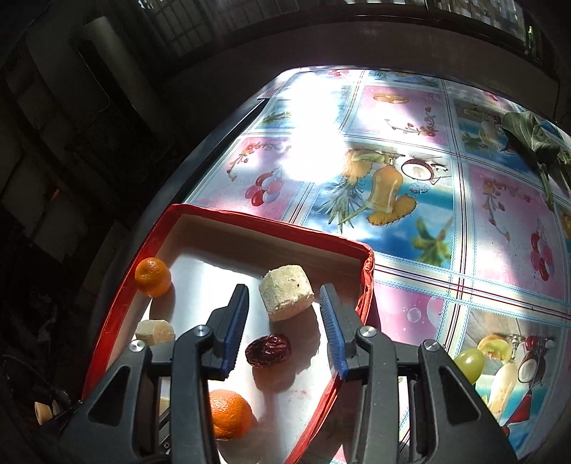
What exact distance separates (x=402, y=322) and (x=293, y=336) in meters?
0.07

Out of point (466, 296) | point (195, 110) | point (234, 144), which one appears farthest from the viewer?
point (195, 110)

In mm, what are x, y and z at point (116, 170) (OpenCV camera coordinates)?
(-1147, -444, 1144)

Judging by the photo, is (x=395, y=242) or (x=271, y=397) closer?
(x=271, y=397)

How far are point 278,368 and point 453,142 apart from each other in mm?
278

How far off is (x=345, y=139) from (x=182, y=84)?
1645 millimetres

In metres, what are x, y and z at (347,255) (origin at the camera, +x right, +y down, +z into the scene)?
(0.040, 0.012, 0.135)

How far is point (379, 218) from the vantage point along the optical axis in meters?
0.16

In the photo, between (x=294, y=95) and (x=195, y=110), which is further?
(x=195, y=110)

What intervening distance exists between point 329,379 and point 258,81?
1.37 m

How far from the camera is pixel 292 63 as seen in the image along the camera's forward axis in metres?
0.90

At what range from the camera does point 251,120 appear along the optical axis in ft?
1.06

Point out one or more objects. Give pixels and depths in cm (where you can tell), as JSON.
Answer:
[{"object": "patterned tablecloth", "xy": [410, 271], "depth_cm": 13.2}, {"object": "round chunk", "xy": [286, 297], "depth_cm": 11.9}, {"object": "green leaf", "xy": [535, 137]}]

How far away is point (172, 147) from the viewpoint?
129.1 centimetres

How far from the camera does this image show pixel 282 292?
0.12m

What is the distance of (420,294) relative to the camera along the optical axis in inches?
4.78

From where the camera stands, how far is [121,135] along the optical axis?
3.625 ft

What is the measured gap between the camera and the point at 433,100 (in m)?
0.22
